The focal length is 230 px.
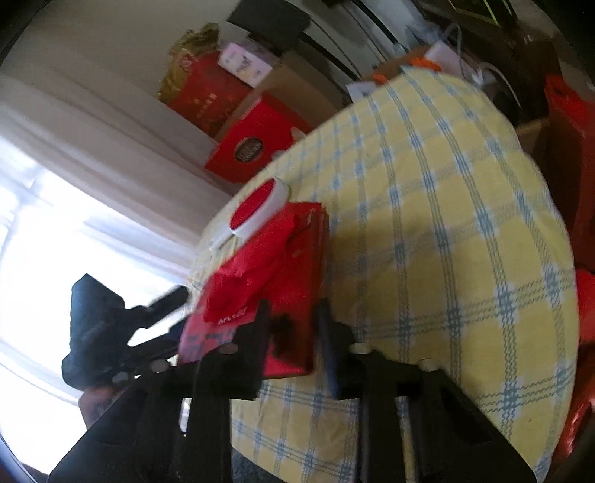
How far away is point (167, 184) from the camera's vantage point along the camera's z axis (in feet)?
1.85

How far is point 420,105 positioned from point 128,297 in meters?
0.77

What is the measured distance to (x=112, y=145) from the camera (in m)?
0.45

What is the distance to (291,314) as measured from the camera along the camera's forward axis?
124 millimetres

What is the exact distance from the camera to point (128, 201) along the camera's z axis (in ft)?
1.56

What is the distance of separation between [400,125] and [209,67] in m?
0.65

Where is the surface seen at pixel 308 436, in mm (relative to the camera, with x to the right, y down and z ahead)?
(12, 133, 118)

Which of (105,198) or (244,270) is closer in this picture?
(244,270)

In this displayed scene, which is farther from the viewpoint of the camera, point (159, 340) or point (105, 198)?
point (105, 198)

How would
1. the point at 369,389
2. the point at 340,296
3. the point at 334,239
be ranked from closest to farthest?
the point at 369,389
the point at 340,296
the point at 334,239

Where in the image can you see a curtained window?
(56, 208)

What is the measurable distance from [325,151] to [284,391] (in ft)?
0.84

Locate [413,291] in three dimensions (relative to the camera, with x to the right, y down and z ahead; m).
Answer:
(0.070, 0.026, 0.118)

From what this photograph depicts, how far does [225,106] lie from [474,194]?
2.406 ft

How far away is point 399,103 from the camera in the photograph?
18.9 centimetres

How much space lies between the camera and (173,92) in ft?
1.87

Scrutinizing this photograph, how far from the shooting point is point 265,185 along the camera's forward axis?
0.932ft

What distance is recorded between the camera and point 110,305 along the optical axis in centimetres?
19.3
